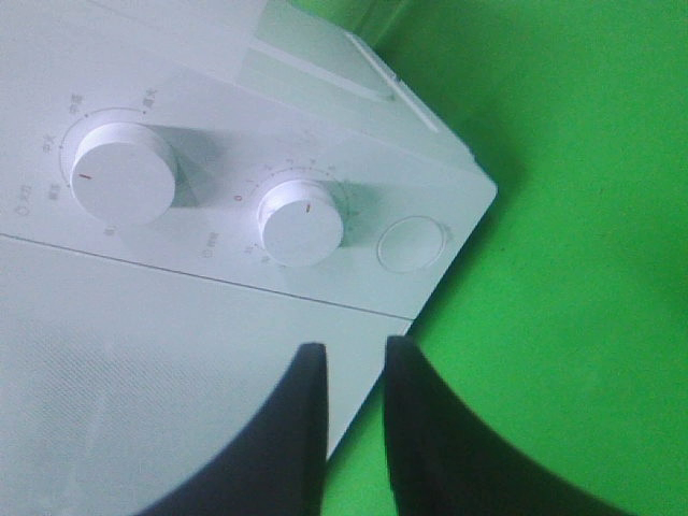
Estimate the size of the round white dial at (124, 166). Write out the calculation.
Physical size: about 4.1 cm
Edges: (124, 123), (124, 225)
Size in pixels = 225 - 123 = 102 px
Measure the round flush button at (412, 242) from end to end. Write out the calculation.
Physical size: about 3.4 cm
Edges: (378, 254), (443, 233)
Size in pixels = sqrt((443 - 378)^2 + (254 - 233)^2) = 68 px
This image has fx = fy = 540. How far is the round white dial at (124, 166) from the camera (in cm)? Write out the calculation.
Depth = focal length * physical size / size in pixels = 540 * 4.1 / 102 = 21.7 cm
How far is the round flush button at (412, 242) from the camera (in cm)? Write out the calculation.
Depth = focal length * physical size / size in pixels = 540 * 3.4 / 68 = 27.0 cm
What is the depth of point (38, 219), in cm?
22.6
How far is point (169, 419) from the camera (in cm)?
31.3
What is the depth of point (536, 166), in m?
0.283
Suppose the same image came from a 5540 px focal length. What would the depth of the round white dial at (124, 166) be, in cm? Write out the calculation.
Depth = focal length * physical size / size in pixels = 5540 * 4.1 / 102 = 222.7 cm
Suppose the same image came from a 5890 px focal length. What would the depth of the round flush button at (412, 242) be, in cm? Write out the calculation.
Depth = focal length * physical size / size in pixels = 5890 * 3.4 / 68 = 294.5 cm
